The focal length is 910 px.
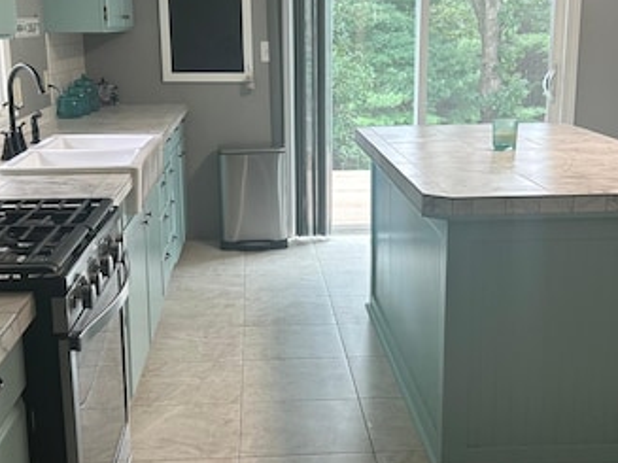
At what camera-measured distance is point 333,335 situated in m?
4.25

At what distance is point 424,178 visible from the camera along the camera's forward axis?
291 centimetres

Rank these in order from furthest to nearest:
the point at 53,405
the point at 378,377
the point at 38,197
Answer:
the point at 378,377 > the point at 38,197 > the point at 53,405

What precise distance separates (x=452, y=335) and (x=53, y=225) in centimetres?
126

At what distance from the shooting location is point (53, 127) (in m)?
4.63

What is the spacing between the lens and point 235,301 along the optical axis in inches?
188

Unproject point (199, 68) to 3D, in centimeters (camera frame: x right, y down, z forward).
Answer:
(-71, -105, 592)

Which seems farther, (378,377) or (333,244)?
(333,244)

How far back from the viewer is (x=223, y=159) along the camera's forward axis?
5770 millimetres

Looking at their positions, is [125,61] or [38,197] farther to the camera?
[125,61]

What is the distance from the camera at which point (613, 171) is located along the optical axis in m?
3.03

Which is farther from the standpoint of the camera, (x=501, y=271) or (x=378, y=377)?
(x=378, y=377)

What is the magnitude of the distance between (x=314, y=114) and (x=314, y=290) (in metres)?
1.45

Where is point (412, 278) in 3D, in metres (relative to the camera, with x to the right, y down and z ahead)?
(0.39, 0.18, 3.38)

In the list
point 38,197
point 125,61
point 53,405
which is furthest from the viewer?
point 125,61

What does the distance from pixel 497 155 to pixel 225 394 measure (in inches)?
55.2

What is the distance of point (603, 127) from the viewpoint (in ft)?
20.3

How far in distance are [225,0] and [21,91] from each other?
2.05 meters

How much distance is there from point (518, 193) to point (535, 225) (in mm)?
133

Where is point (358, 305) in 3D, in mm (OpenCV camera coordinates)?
(255, 383, 4719)

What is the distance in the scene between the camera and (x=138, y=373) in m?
3.57

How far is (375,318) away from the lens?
437 cm

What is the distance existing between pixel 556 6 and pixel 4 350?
5298mm
